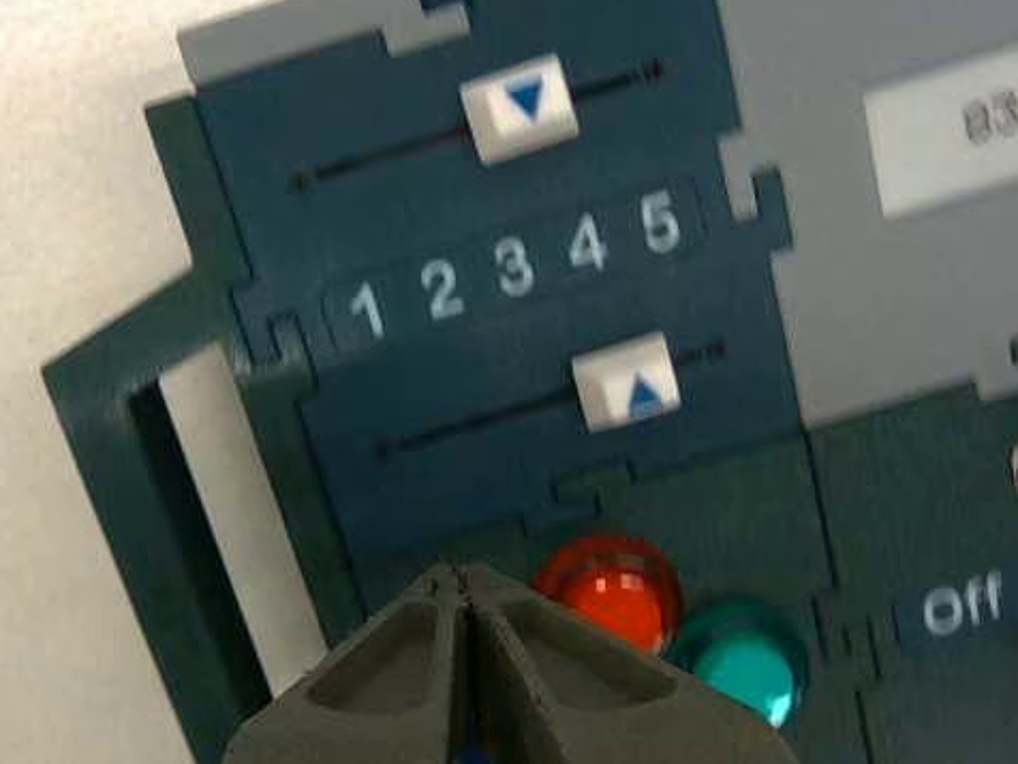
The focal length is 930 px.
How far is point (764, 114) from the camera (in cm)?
17.9
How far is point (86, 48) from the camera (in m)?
0.26
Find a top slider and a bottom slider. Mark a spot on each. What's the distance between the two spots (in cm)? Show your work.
Top slider: at (520, 108), depth ≈ 16.3 cm
Bottom slider: at (627, 379), depth ≈ 18.2 cm
Offset in the image plane ≈ 5.2 cm
Depth offset = 18.2 − 16.3 = 1.9 cm
Total distance = √(offset in the image plane² + depth offset²) = √(5.2² + 1.9²) = 5.5 cm
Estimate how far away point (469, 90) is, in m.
0.17
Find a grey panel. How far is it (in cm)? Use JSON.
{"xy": [995, 125], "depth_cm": 18.2}
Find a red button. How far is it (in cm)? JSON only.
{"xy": [606, 587], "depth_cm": 19.2}
